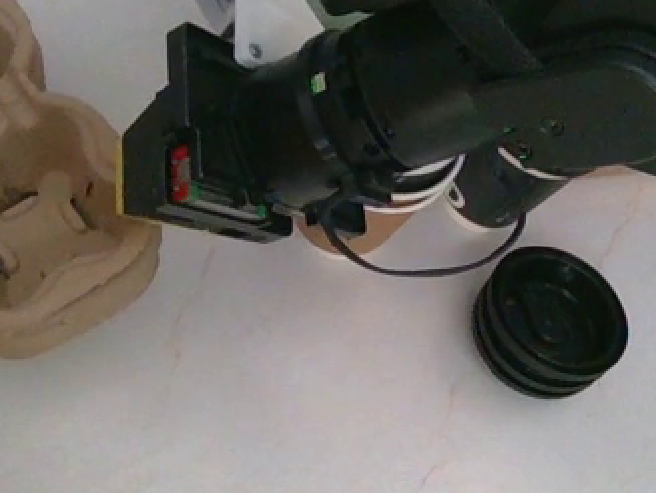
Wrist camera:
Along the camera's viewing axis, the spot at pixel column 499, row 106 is twenty-two centimetres out.
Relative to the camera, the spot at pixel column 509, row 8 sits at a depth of twenty-one centimetres.
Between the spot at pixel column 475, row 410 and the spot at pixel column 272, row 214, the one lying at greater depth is the spot at pixel column 475, row 410.
